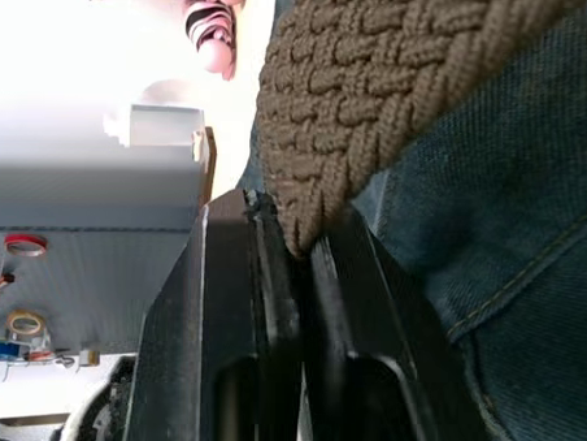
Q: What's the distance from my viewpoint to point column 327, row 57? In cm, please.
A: Looking through the camera, point column 327, row 57 is about 7.1 cm away.
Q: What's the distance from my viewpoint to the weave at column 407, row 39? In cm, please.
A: Looking through the camera, the weave at column 407, row 39 is about 6.4 cm away.
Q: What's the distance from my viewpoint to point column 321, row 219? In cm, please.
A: Looking through the camera, point column 321, row 219 is about 7.1 cm away.
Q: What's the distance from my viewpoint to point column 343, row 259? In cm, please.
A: Looking through the camera, point column 343, row 259 is about 6.8 cm away.
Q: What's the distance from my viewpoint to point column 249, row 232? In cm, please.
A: Looking through the camera, point column 249, row 232 is about 7.2 cm away.
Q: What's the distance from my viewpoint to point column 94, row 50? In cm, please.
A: Looking through the camera, point column 94, row 50 is about 77.0 cm away.
